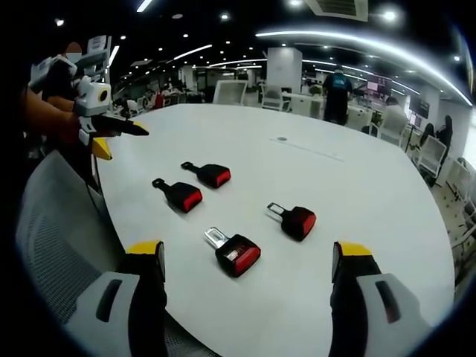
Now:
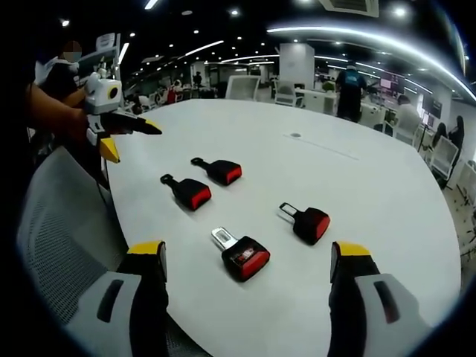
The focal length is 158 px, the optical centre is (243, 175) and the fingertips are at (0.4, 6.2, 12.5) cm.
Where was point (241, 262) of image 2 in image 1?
[234, 258]
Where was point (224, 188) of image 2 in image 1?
[214, 191]
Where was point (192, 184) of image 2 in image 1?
[183, 187]
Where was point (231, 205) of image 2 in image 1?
[222, 207]
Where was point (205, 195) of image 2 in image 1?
[197, 197]
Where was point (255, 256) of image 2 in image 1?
[247, 253]
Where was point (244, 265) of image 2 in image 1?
[237, 261]
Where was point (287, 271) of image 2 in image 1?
[277, 266]
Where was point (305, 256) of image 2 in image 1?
[294, 252]
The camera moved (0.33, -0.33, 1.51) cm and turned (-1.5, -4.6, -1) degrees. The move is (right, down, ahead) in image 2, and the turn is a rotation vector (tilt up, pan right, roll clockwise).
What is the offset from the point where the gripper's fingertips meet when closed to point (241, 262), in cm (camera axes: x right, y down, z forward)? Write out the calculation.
In image 1: (234, 258)
Lens distortion: too large to triangulate
Depth ≈ 16.4 cm
Right of the camera ≈ -0.2 cm
Down from the camera ≈ 10.1 cm
Offset = (right, down, depth) - fingertips = (-0.2, 10.1, 16.4) - (0.4, 6.2, 12.5) = (-0.6, 3.9, 3.9) cm
Is that point where the fingertips would close? no
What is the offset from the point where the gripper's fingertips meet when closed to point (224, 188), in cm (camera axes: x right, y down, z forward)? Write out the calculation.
In image 1: (214, 191)
Lens distortion: small
Corrected for the turn = (214, 191) rotated by (1.5, 4.6, 1) degrees = (227, 186)
Disparity in x = 227 - 224 = 3 px, too small to triangulate
Depth ≈ 32.4 cm
Right of the camera = (x - centre x) · depth / focal length = (224 - 243) · 32.4 / 158 = -3.9 cm
Down from the camera = (y - centre y) · depth / focal length = (188 - 175) · 32.4 / 158 = 2.7 cm
Offset = (right, down, depth) - fingertips = (-3.9, 2.7, 32.4) - (0.4, 6.2, 12.5) = (-4.3, -3.5, 19.9) cm
Is that point where the fingertips would close? no
